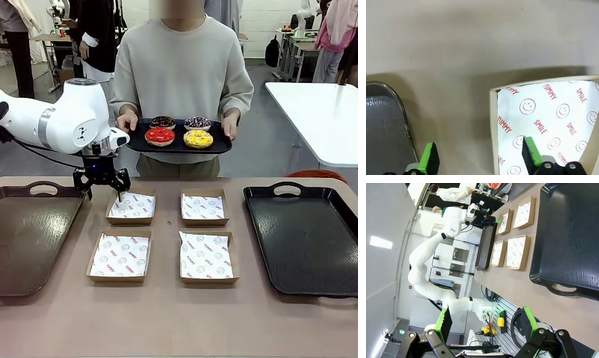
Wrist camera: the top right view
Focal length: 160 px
> Estimate depth: the lined box at (x=553, y=116). Answer in a sentence.
Looking through the camera, the lined box at (x=553, y=116) is about 181 mm away.
> Is the spot at (x=474, y=119) out past 300 mm from the camera? Return a boolean.
false
> What is the Euclidean distance between the lined box at (x=553, y=116) and the spot at (x=477, y=154)? Answer in a sentence.
Measured point to point, the lined box at (x=553, y=116) and the spot at (x=477, y=154) are 103 mm apart.
> Find the distance between the spot at (x=474, y=119) and the spot at (x=457, y=29). Answer in a sentence.
A string stretched from the spot at (x=474, y=119) to the spot at (x=457, y=29) would measure 97 mm.
